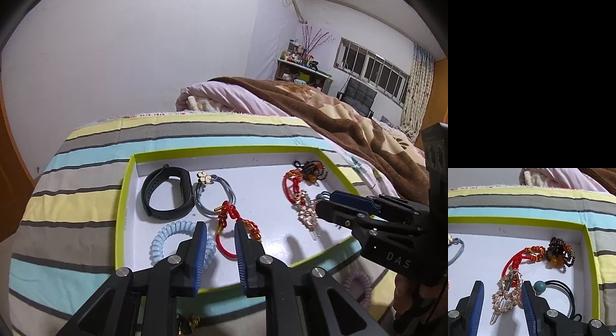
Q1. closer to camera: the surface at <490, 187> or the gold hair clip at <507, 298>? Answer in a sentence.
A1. Looking at the surface at <490, 187> and the gold hair clip at <507, 298>, what sits nearer the lens is the gold hair clip at <507, 298>.

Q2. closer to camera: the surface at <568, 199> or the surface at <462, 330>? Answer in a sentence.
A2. Looking at the surface at <568, 199> and the surface at <462, 330>, what sits nearer the lens is the surface at <462, 330>.

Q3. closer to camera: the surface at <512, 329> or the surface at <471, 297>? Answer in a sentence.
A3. Looking at the surface at <512, 329> and the surface at <471, 297>, what sits nearer the lens is the surface at <471, 297>.

